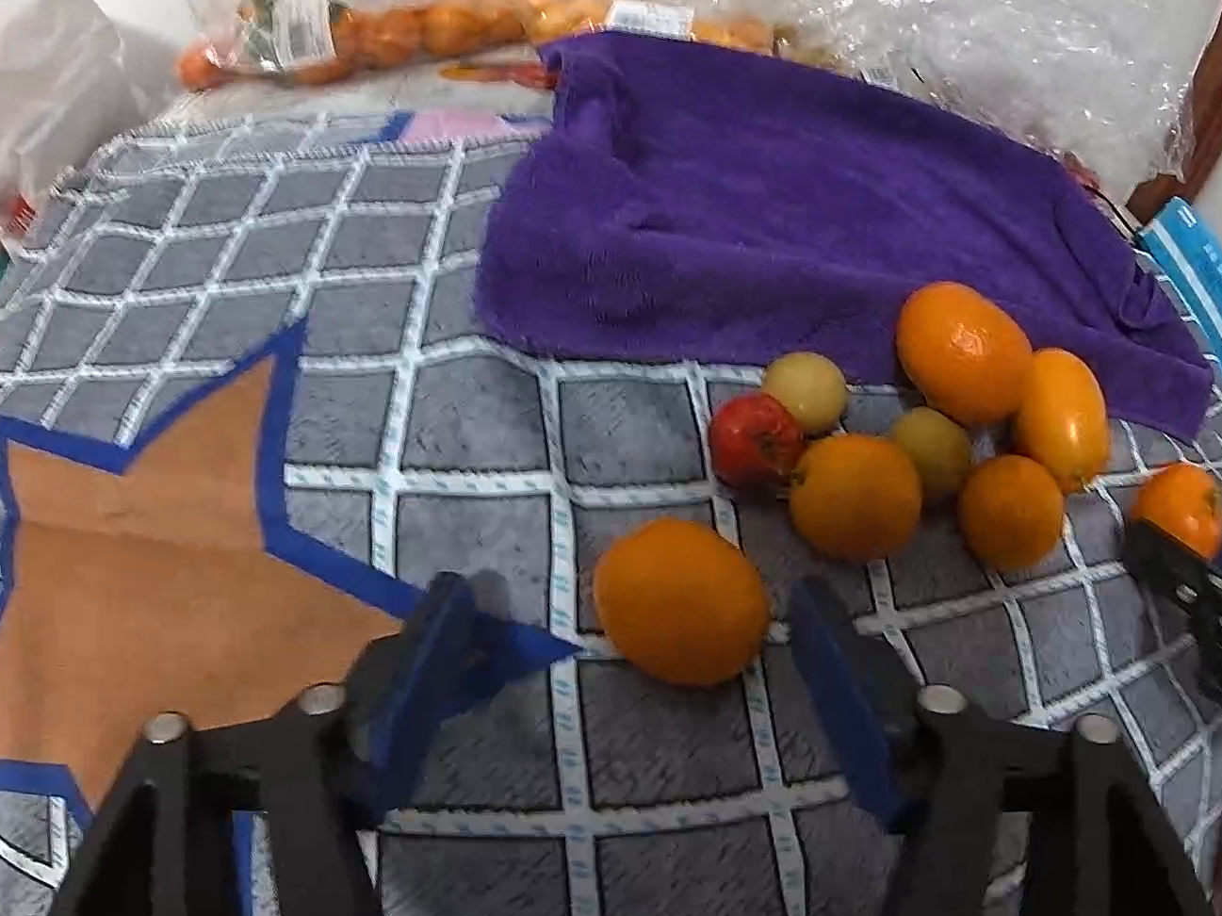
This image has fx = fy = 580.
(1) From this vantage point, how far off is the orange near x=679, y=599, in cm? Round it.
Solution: 10 cm
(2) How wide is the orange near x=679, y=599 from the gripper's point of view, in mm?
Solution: 36 mm
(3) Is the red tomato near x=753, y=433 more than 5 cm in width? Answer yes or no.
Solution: no
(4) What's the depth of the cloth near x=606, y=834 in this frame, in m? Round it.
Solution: 0.09 m
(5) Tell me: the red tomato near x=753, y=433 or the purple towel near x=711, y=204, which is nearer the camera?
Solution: the red tomato
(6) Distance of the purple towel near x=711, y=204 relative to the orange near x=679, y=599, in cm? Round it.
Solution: 17 cm
